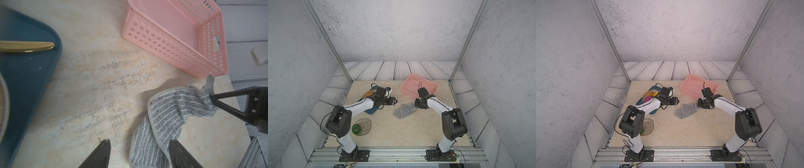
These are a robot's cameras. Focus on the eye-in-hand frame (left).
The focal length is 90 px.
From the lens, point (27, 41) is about 0.142 meters away.
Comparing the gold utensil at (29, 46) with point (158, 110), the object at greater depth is point (158, 110).
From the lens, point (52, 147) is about 0.140 meters away.
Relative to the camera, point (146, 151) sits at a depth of 0.195 meters.
